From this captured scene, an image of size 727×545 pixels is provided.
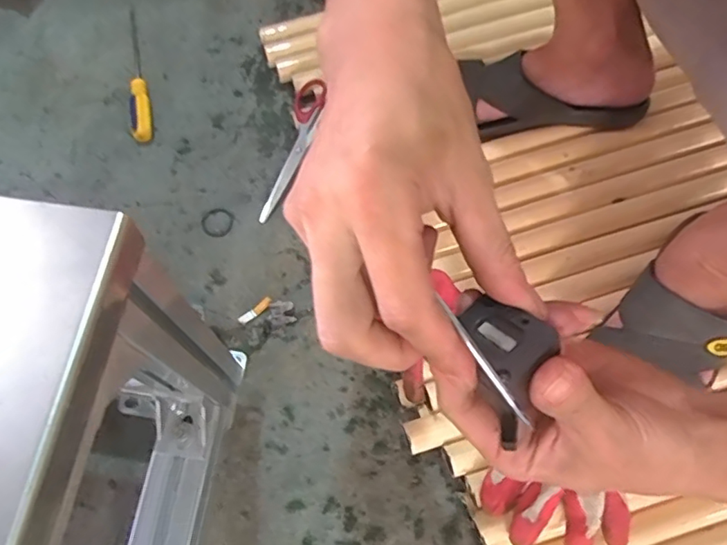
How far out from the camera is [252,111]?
668mm

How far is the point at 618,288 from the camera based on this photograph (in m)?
0.534

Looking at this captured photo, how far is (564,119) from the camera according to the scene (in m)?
0.580

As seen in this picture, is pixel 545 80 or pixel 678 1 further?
pixel 545 80

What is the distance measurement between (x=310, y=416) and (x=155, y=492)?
185 mm

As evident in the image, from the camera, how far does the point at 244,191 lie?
24.58 inches

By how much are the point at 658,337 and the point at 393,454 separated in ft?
0.825

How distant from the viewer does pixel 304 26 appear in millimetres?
681

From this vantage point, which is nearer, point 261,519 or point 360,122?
point 360,122

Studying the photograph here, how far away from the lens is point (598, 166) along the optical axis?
22.94 inches

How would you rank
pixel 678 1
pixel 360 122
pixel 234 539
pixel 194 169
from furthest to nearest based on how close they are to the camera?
pixel 194 169, pixel 234 539, pixel 678 1, pixel 360 122

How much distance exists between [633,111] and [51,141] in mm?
663

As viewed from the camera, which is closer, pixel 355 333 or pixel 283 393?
pixel 355 333

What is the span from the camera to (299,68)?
0.662 metres

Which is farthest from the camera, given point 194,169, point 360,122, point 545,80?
point 194,169

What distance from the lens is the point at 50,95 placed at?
66.4 centimetres

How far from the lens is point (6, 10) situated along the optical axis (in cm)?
72.7

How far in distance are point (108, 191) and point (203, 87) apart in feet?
0.570

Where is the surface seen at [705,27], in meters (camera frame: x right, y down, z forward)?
(0.246, -0.177, 0.406)

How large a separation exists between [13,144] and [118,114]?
0.442 feet

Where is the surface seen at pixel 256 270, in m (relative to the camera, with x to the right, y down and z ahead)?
(-0.116, -0.003, 0.588)

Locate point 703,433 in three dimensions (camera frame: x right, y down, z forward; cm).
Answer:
(15.4, 7.3, 25.5)

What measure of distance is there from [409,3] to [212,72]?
53.7cm
